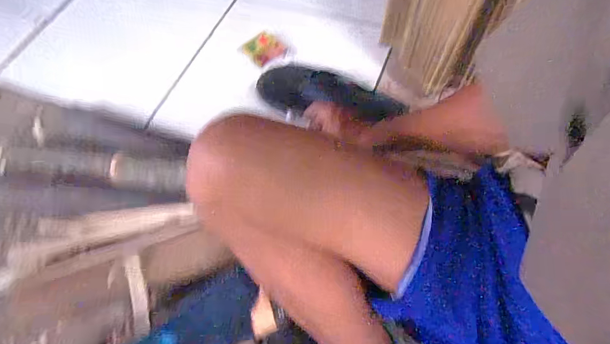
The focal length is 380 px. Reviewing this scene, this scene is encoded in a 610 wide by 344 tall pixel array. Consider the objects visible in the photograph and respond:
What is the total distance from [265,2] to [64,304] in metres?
0.75

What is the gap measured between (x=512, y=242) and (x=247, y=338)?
402 millimetres

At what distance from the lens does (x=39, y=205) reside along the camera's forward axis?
2.292 ft

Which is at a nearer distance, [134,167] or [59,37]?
[134,167]

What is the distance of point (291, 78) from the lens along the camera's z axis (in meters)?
0.71

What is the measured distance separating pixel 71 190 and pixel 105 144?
3.79 inches

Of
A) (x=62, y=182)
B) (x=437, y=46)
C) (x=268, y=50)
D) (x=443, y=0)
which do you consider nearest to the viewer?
(x=443, y=0)

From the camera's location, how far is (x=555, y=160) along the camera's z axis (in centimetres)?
36.5

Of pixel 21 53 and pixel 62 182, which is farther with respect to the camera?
pixel 21 53

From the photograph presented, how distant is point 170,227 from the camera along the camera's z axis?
60.5 cm

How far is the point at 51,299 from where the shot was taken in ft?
2.15

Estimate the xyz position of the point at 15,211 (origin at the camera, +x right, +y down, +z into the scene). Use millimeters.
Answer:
(-498, 68, 699)

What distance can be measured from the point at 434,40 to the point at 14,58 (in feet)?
2.94

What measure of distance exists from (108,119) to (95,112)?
30 millimetres

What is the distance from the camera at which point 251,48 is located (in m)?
0.79

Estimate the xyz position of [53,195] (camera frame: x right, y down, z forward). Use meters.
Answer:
(-0.434, 0.040, 0.699)

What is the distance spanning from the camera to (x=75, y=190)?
696 millimetres

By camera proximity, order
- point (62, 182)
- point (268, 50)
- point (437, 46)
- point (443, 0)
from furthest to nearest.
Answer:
point (268, 50), point (62, 182), point (437, 46), point (443, 0)

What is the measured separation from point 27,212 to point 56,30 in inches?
18.26

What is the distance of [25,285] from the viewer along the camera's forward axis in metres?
0.67

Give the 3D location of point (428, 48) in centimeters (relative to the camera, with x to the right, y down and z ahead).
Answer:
(21.5, -21.3, 63.4)

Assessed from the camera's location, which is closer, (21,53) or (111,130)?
(111,130)

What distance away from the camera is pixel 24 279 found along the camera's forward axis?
67.5cm
